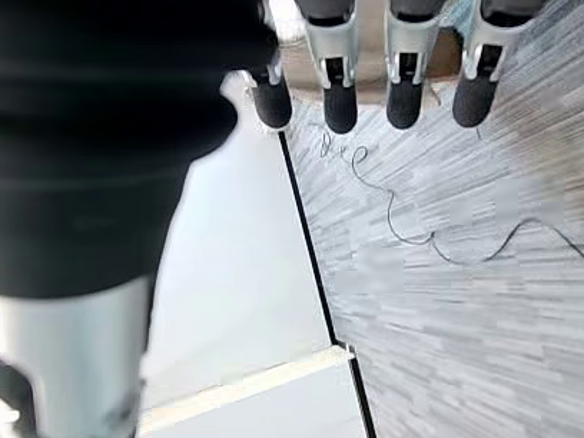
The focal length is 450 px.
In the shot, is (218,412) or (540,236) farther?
(218,412)

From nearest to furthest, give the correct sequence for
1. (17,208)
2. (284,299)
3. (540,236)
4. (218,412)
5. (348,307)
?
1. (17,208)
2. (540,236)
3. (218,412)
4. (348,307)
5. (284,299)

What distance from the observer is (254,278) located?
2706 mm

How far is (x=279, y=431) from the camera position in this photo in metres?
2.192

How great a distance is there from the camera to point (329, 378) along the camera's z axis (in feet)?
7.497

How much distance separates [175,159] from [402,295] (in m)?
1.709

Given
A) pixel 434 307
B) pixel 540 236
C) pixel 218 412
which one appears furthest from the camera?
pixel 218 412

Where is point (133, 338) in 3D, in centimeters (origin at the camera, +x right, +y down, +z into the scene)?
(-2.9, 2.2, 8.8)

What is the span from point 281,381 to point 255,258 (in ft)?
2.447

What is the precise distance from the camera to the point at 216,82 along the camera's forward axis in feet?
0.226

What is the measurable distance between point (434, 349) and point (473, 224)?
1.915 feet

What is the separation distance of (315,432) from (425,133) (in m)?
1.606

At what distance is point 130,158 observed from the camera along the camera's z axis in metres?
0.065

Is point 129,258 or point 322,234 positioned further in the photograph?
point 322,234

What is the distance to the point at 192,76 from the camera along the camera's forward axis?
0.065 metres

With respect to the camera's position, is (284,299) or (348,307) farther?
(284,299)

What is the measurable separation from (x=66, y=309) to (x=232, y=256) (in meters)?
2.653

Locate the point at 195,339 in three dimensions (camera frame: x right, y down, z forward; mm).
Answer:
(-521, 663, 2584)

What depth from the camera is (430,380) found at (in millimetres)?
1644

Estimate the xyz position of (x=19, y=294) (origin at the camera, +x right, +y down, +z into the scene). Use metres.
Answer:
(-0.040, 0.011, 0.073)

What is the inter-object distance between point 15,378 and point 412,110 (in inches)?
5.86

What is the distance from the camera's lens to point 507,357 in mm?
1160

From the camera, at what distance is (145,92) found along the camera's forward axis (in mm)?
63
